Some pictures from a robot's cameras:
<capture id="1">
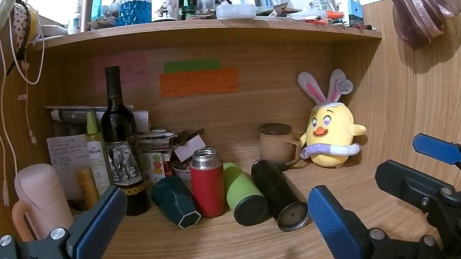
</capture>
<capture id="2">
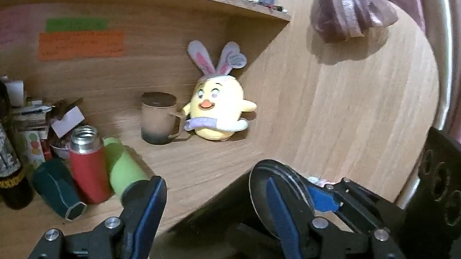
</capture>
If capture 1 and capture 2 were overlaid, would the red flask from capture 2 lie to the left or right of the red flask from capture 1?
left

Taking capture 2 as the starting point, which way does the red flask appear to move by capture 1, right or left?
right

